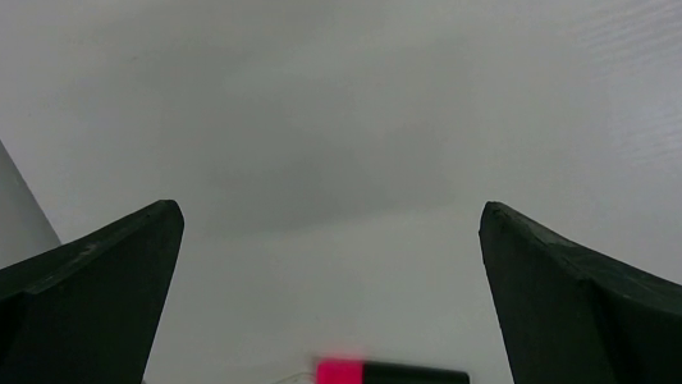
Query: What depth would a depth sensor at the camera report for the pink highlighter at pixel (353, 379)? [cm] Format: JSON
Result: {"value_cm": 34}
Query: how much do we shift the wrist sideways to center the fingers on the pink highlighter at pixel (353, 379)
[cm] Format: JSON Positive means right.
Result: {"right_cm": 1}
